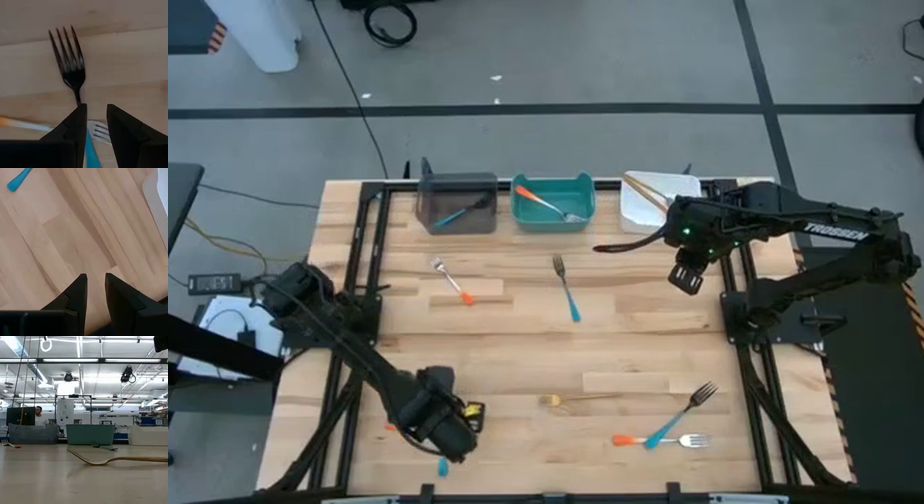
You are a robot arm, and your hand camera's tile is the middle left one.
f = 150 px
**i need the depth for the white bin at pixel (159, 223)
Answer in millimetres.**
304 millimetres from the camera.

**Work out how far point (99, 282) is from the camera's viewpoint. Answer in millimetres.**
Roughly 320 millimetres from the viewpoint.

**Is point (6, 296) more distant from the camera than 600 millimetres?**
No.

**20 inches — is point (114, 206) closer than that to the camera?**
Yes.

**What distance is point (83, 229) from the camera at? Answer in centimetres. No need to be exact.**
Close to 31 centimetres.

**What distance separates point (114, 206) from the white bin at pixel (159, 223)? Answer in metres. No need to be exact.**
Looks like 0.10 metres.

